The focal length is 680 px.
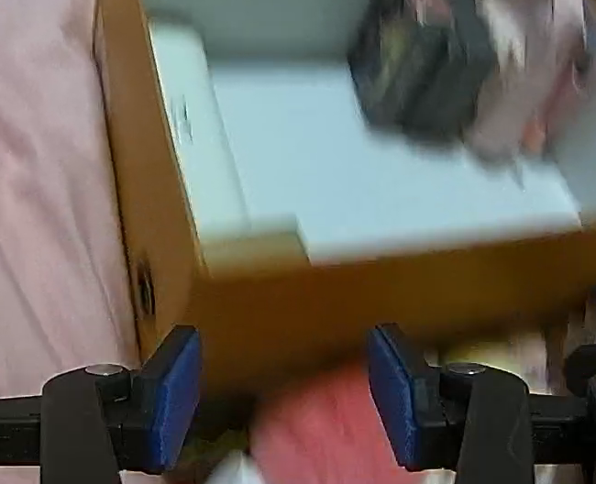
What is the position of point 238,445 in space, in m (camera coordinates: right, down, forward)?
(-0.025, 0.087, 0.284)

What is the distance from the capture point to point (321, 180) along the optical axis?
1.284ft

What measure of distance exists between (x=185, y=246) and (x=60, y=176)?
0.109 meters

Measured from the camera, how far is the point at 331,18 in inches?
16.04

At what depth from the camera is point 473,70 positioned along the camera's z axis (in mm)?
372

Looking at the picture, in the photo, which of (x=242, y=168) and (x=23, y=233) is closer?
(x=23, y=233)

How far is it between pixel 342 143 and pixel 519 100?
0.110 m

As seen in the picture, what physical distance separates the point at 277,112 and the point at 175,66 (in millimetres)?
74

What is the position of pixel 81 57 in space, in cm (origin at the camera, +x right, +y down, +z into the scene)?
(-11.3, -9.4, 33.3)

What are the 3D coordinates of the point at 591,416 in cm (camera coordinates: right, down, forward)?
(4.3, 2.7, 9.3)

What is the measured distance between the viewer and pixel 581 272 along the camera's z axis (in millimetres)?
296

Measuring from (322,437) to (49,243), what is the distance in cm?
13.7

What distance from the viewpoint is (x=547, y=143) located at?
17.52 inches

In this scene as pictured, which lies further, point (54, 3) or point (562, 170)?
point (562, 170)

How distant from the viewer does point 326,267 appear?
214 mm

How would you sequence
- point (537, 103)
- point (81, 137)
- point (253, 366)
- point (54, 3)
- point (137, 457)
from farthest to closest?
1. point (537, 103)
2. point (54, 3)
3. point (81, 137)
4. point (253, 366)
5. point (137, 457)

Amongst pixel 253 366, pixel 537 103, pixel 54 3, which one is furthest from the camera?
pixel 537 103

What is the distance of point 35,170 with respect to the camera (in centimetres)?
28.0

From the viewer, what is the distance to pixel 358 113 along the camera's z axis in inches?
16.62

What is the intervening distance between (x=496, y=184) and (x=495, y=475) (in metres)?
0.363

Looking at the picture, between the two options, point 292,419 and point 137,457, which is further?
point 292,419

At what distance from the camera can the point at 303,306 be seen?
0.234 m

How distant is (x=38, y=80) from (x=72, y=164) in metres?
0.057
